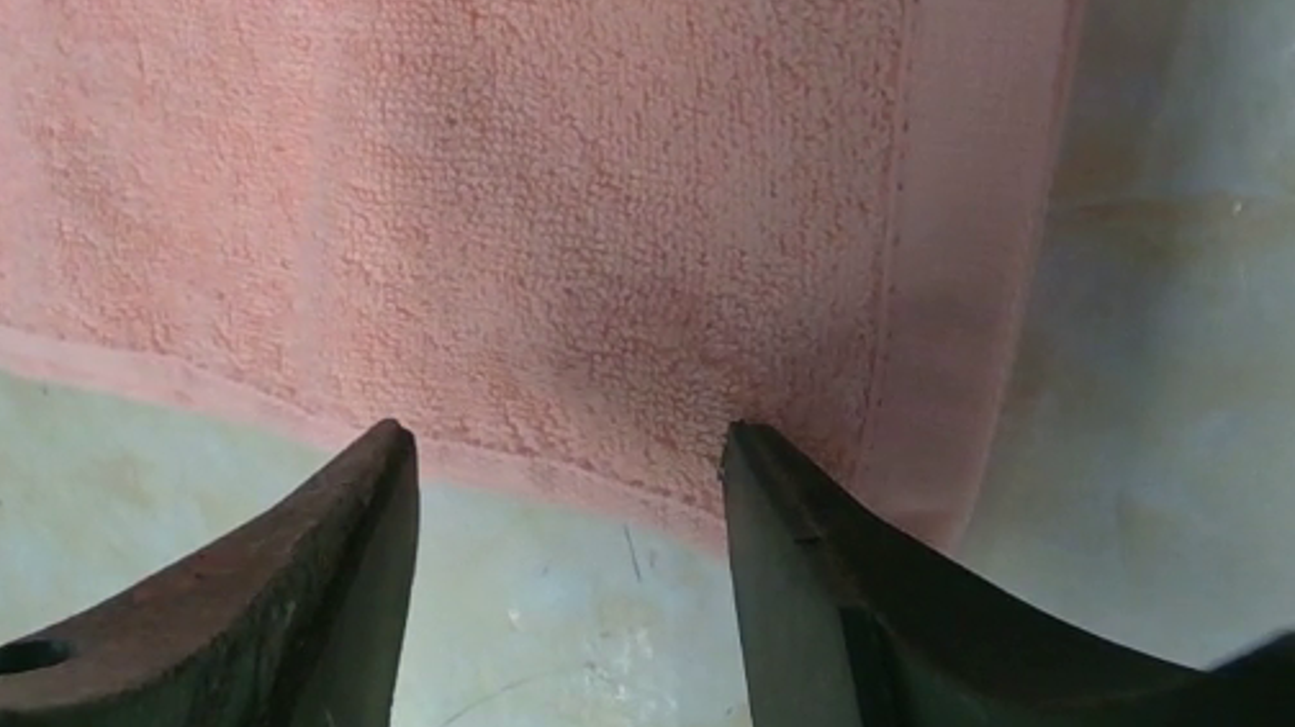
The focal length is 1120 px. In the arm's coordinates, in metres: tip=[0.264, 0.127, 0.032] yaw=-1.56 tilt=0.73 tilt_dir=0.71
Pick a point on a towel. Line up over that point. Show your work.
Towel: pixel (322, 50)
Spot straight below the gripper: (638, 396)
Offset right in the picture ≈ -0.054 m
Offset up in the picture ≈ 0.047 m
Picture right, in the arm's axes = (cos(yaw), sin(yaw)) = (cos(-1.56), sin(-1.56)) = (0.011, -1.000)
Picture up, in the arm's axes = (-sin(yaw), cos(yaw)) = (1.000, 0.011)
Move = offset right × picture right + offset up × picture up = -0.054 × (0.011, -1.000) + 0.047 × (1.000, 0.011) = (0.046, 0.055) m
New position = tip + move = (0.264, 0.127) + (0.046, 0.055) = (0.310, 0.182) m
Length of the move = √(0.046² + 0.055²) = 0.072 m
Lined up to begin with (within 0.02 m)? 0.072 ≥ 0.02, so no
